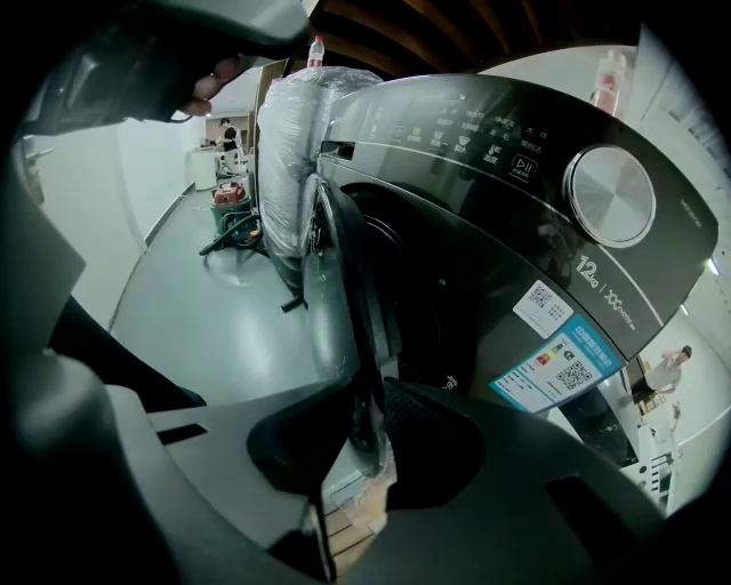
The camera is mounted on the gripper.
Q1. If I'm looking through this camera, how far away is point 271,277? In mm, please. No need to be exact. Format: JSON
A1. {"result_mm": 1026}

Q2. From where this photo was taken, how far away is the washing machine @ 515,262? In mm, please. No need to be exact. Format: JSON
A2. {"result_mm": 109}

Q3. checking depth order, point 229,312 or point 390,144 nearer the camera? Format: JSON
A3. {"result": "point 390,144"}

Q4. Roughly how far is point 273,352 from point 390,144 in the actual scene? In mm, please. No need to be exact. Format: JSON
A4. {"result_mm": 874}

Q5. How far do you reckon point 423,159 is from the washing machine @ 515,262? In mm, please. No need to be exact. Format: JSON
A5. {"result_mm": 129}

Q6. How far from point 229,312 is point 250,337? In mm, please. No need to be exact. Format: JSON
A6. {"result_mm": 230}

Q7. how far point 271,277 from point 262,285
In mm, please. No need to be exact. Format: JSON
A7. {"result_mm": 83}

